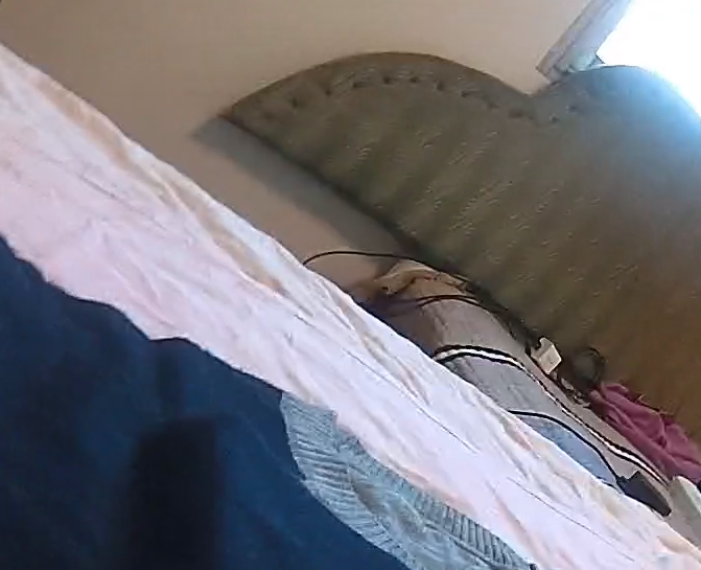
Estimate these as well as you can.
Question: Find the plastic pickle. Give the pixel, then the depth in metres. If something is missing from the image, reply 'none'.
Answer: none

Question: Find the padded headboard and give the pixel. If something is missing from the image, reply 'none'.
Answer: (648, 230)

